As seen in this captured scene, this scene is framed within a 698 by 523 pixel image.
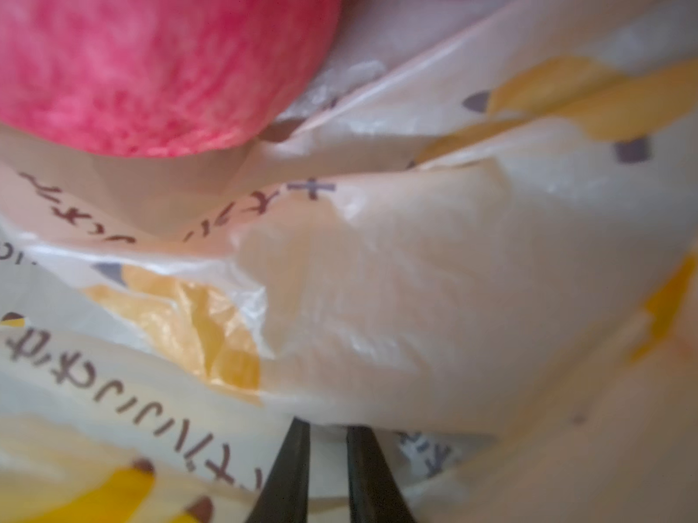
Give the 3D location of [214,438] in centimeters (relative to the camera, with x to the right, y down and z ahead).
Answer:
(-4.6, 5.6, 9.7)

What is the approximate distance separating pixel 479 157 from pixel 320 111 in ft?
0.13

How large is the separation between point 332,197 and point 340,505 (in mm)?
86

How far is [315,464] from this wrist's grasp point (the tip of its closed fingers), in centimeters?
1.1

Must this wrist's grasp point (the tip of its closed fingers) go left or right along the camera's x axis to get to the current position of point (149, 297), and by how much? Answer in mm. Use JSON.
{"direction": "left", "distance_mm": 46}

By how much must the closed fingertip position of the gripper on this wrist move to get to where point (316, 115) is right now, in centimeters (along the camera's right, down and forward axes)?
(-0.3, -8.6, -1.9)

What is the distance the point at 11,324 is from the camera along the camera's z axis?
0.11 metres

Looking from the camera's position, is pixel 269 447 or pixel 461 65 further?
pixel 269 447

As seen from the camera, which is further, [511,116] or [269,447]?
[269,447]

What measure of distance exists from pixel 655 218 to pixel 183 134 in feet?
0.32

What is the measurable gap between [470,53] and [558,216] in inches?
1.50

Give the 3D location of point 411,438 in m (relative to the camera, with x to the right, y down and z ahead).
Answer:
(0.017, 0.046, 0.084)

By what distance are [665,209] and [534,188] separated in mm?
24

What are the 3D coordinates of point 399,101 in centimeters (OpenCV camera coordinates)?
(1.2, -3.5, 6.9)

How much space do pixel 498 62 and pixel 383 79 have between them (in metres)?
0.02

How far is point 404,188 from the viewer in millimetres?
71

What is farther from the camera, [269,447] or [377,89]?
[269,447]

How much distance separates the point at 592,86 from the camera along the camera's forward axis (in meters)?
0.06

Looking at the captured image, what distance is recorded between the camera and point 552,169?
0.07m

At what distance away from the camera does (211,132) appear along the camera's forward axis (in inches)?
2.36

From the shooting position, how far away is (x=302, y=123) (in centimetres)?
7.8

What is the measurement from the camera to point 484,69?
6.4cm

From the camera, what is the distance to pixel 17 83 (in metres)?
0.04

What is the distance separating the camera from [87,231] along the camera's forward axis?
0.07 meters
